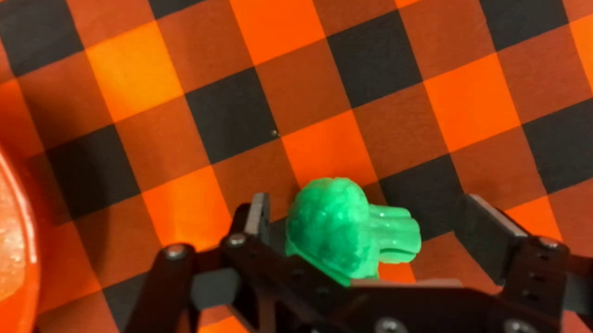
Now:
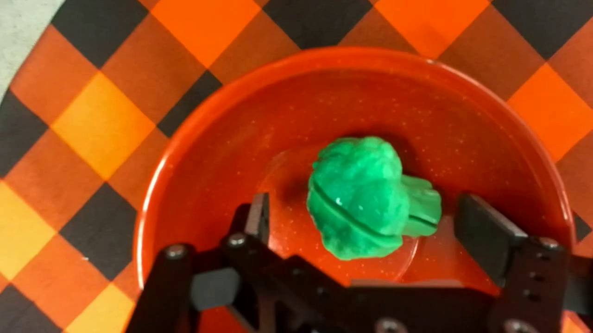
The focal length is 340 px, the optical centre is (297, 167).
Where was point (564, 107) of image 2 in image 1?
[212, 210]
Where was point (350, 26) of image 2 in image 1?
[58, 56]
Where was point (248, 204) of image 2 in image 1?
on the gripper
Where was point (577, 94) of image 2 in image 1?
[227, 204]
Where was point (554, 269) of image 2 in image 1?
on the gripper
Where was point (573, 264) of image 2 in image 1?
on the gripper
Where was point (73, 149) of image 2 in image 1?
out of view
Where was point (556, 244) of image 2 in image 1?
on the gripper
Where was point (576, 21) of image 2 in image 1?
[247, 142]
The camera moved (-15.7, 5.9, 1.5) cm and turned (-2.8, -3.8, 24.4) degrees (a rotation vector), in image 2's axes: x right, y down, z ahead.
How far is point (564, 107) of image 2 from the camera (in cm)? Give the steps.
In image 1: (212, 210)
Lens distortion: small
Without the rotation = (212, 210) rotated by (2.8, 3.8, -24.4) degrees = (257, 219)
Shift in x = 257 - 564 = -307 px
Pixels from centre = 257 - 297 = -40 px
Depth = (focal length * move right - pixels from centre * move ahead) / shift = (340 * (-15.7) - (-40) * 1.5) / (-307) = (-5338 - (-60)) / (-307) = -5278 / (-307) = 17.2 cm
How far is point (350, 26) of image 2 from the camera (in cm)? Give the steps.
In image 1: (58, 56)
Lens distortion: small
Without the rotation = (58, 56) rotated by (2.8, 3.8, -24.4) degrees = (61, 144)
Shift in x = 61 - 350 = -289 px
Pixels from centre = 61 - 297 = -236 px
Depth = (focal length * move right - pixels from centre * move ahead) / shift = (340 * (-15.7) - (-236) * 1.5) / (-289) = (-5338 - (-354)) / (-289) = -4984 / (-289) = 17.2 cm
